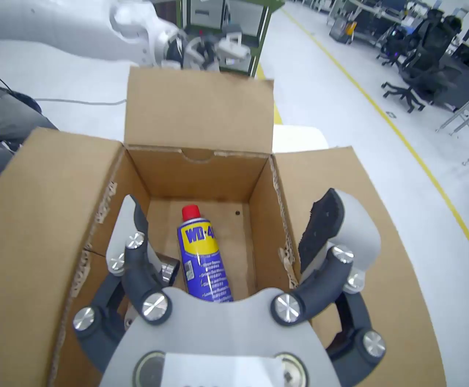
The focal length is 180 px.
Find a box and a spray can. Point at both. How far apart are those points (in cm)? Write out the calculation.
Box: at (199, 139), depth ≈ 26.7 cm
Spray can: at (204, 269), depth ≈ 26.2 cm
Offset in the image plane ≈ 19.6 cm
Depth offset = 26.7 - 26.2 = 0.5 cm
Straight-line distance = sqrt(offset in the image plane^2 + depth offset^2) = sqrt(19.6^2 + 0.5^2) = 19.6 cm
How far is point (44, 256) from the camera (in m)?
0.17
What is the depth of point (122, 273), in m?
0.08
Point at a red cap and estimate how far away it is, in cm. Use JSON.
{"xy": [191, 211], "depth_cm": 32.2}
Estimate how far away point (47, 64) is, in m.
1.55
